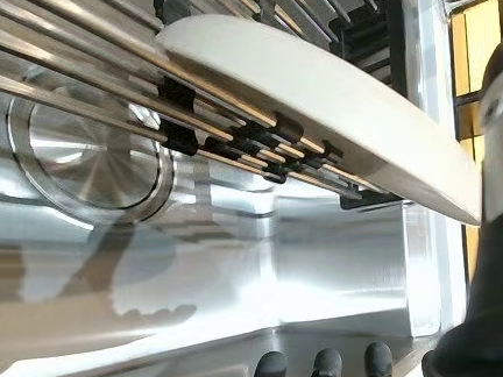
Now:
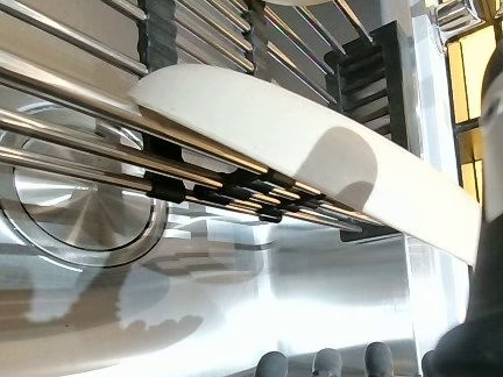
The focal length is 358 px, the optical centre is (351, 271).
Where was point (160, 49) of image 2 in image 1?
[175, 5]
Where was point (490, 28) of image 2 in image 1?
[494, 0]
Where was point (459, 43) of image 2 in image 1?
[463, 15]
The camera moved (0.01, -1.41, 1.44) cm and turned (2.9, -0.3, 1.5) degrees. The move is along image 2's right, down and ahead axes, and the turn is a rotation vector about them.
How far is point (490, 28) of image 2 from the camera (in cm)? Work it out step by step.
Same point in image 1: (494, 0)
Lens distortion: small
With the camera's turn undone = (494, 0) rotated by (-2.9, 0.3, -1.5) degrees = (484, 23)
Shift in x = 484 - 490 = -6 px, too small to triangulate
Estimated depth ~ 39.5 cm
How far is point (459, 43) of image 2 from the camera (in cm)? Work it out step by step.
Same point in image 1: (463, 15)
Lens distortion: small
With the camera's turn undone = (463, 15) rotated by (-2.9, 0.3, -1.5) degrees = (455, 38)
Shift in y = 38 - 43 = -5 px, too small to triangulate
Estimated depth ~ 40.8 cm
